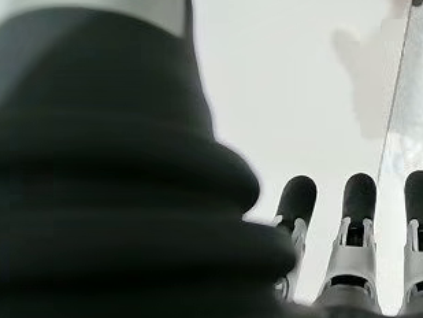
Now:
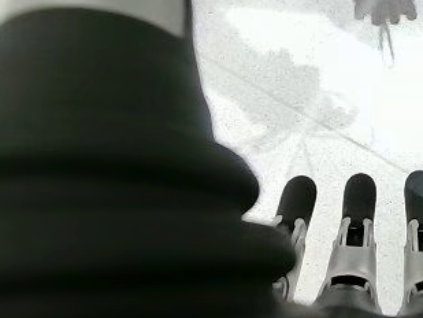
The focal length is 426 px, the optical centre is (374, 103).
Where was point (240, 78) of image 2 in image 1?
out of view
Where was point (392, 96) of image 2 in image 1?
out of view
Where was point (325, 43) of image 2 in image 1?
out of view
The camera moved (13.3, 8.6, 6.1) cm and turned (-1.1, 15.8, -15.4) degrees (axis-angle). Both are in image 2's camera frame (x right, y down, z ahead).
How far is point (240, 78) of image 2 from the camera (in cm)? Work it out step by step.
Match in image 1: out of view, so can't triangulate
Depth by eye ≈ 56.5 cm
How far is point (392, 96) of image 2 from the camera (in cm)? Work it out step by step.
Match in image 1: out of view, so can't triangulate
Depth by eye ≈ 56.1 cm
